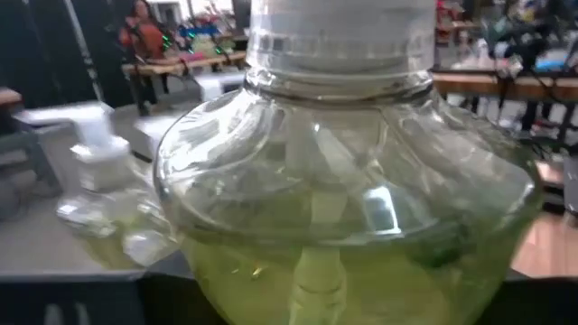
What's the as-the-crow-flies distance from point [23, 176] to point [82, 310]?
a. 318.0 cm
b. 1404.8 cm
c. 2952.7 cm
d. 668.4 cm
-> a
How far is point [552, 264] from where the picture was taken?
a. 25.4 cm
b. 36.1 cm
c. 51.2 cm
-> b
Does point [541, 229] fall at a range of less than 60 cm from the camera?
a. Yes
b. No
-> a
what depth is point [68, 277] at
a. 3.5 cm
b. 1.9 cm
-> a
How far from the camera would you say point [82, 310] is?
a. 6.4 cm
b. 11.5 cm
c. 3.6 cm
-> c
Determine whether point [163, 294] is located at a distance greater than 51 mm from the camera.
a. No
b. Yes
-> a
